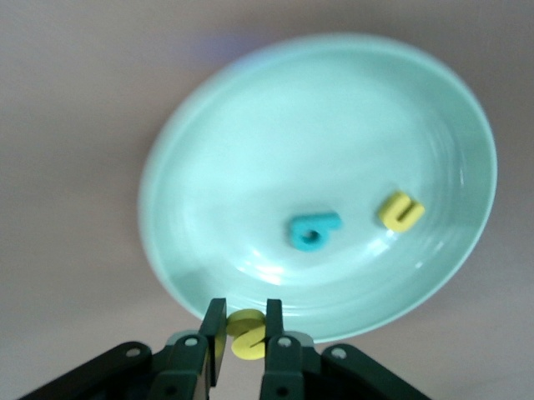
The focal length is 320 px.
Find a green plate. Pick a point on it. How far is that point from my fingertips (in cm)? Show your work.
Where the fingertips would meet: at (247, 318), depth ~ 16.4 cm
Green plate: at (251, 109), depth ~ 16.4 cm
Forward = object depth - fingertip depth = 16.4 - 16.4 = 0.0 cm
Right of the fingertips ~ 0.2 cm
Down from the fingertips ~ -10.6 cm
Straight-line distance = sqrt(forward**2 + right**2 + down**2) = sqrt(0.0**2 + 0.2**2 + (-10.6)**2) = 10.6 cm
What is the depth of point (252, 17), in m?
0.149
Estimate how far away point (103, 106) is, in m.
0.162
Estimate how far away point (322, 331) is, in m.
0.236
